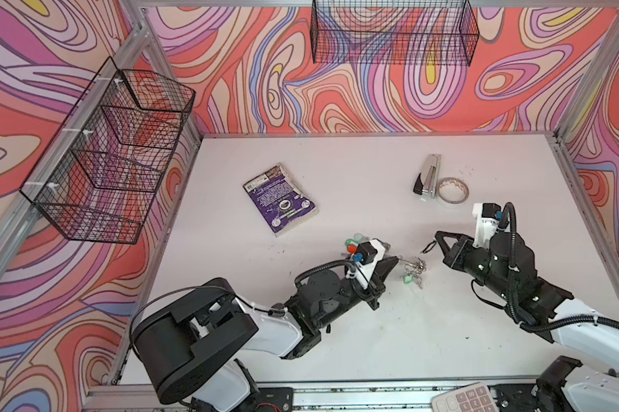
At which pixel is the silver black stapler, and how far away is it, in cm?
(425, 184), 108.3 cm
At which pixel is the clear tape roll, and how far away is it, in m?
(453, 192), 1.092 m
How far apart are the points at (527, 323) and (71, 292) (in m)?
0.832
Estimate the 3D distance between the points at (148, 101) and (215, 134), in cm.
27.8
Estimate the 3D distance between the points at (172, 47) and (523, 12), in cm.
93.5
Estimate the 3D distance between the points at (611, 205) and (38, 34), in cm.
133.8
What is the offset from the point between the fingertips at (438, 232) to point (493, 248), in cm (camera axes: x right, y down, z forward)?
5.4, -0.4, -19.2
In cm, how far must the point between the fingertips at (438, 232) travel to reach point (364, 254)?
21.7
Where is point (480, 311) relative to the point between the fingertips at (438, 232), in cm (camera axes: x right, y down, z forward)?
10.7, 18.9, 5.1
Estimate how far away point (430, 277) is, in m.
0.930
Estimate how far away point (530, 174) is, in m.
1.154
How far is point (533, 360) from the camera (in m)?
0.816
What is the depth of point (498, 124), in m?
1.271
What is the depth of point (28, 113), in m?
0.641
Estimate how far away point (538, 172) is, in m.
1.157
